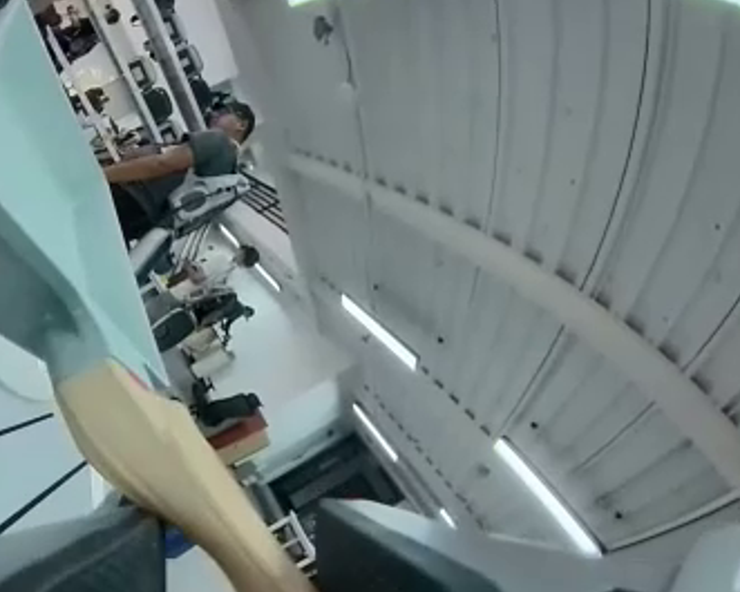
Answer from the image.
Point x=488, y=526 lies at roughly 4151 mm from the camera.
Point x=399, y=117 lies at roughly 2456 mm from the camera.
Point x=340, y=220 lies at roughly 3831 mm from the camera.
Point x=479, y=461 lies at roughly 3758 mm from the camera.
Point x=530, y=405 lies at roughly 2782 mm from the camera.
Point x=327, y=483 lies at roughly 5638 mm from the camera.
